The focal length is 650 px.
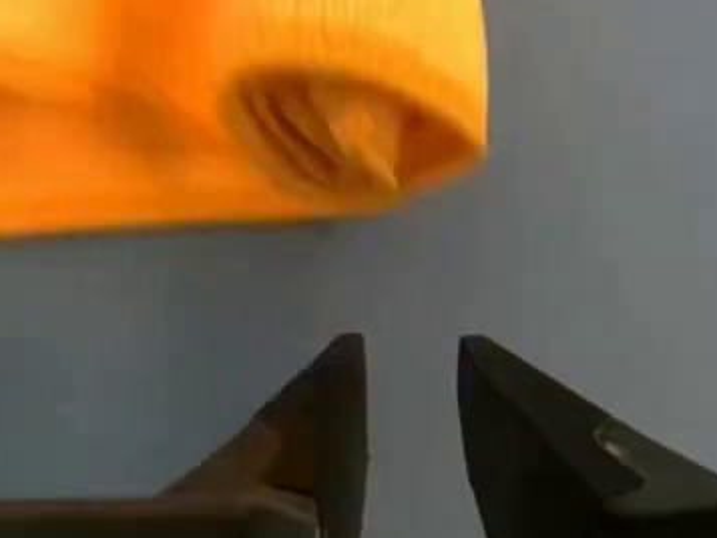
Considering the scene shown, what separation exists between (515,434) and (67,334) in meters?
0.074

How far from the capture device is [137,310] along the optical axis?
0.111m

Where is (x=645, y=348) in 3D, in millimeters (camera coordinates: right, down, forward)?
(63, 17, 144)

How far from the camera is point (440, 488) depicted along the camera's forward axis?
128 millimetres

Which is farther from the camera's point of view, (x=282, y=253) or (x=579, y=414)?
(x=282, y=253)

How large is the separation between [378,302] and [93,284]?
51mm

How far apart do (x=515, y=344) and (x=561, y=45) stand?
0.213 ft

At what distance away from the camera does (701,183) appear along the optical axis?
15.0 centimetres

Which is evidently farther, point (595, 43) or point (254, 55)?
point (595, 43)

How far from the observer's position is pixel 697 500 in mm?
57

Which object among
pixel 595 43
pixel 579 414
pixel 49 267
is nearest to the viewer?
pixel 579 414

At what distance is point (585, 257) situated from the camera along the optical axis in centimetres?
14.0

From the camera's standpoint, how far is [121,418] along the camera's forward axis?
0.359 ft

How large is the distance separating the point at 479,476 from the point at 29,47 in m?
0.092

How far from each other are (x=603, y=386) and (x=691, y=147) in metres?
0.059

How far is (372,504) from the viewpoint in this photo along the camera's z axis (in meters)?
0.123

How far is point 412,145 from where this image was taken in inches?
4.07

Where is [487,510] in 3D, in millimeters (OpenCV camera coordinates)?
(18, 33, 90)

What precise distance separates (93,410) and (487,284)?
7.7cm

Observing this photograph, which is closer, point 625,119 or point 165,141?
point 165,141

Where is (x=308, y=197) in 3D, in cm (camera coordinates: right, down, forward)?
(-0.9, -1.2, 11.3)

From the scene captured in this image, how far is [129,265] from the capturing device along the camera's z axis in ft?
0.363

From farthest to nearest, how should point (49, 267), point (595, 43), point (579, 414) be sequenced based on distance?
point (595, 43) > point (49, 267) > point (579, 414)
